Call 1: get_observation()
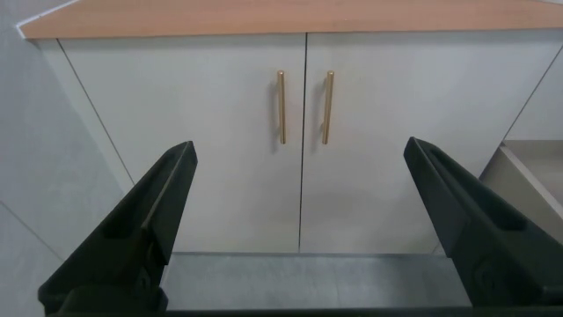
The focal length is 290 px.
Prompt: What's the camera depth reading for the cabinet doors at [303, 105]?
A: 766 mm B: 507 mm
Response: B

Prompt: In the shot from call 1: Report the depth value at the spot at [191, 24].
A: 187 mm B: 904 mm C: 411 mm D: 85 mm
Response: C

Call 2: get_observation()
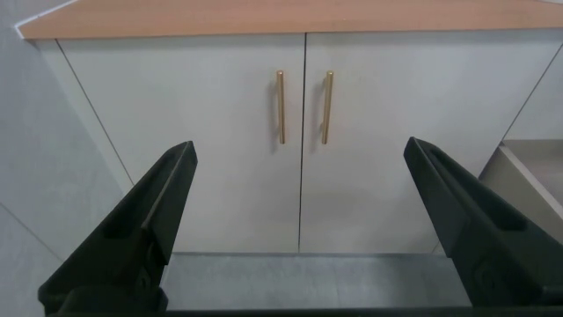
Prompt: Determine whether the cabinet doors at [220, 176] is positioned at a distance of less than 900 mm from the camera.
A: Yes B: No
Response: A

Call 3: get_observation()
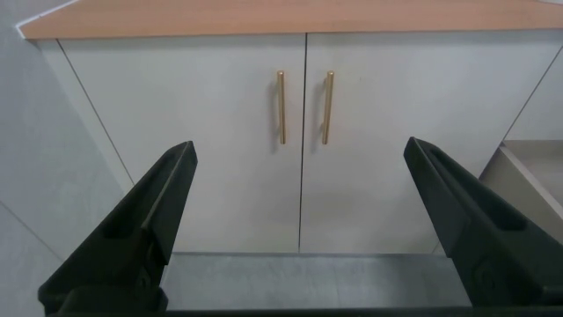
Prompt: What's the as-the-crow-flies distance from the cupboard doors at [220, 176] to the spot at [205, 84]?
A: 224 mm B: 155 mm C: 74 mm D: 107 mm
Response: A

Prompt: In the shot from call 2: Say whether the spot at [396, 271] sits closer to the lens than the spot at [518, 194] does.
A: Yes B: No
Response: B

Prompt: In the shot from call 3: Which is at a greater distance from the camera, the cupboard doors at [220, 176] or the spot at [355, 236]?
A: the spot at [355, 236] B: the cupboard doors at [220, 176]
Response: A

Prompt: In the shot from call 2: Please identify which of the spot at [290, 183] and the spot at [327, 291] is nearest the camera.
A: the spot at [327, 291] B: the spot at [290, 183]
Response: B

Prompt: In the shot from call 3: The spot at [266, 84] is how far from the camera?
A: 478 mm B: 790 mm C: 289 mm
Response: A

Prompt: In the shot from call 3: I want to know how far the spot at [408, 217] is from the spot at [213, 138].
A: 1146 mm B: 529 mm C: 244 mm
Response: B

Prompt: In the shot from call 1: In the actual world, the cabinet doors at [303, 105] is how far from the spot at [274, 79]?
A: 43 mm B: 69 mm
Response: B

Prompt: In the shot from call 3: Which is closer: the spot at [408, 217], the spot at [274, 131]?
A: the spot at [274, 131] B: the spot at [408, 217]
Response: A

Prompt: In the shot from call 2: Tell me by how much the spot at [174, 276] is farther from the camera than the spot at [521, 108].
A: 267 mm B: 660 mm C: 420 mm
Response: C

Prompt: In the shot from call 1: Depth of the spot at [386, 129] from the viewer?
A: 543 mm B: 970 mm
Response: A

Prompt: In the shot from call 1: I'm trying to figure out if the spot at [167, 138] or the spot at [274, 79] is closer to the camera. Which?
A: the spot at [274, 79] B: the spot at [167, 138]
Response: A

